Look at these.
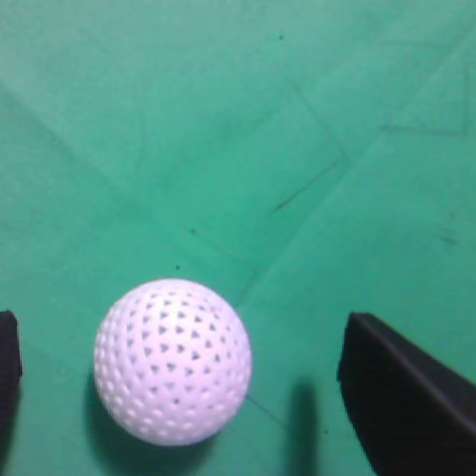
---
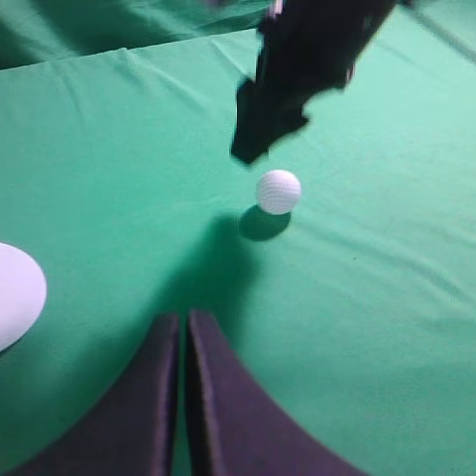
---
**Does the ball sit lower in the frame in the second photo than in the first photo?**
no

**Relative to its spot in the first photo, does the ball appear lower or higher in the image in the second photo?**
higher

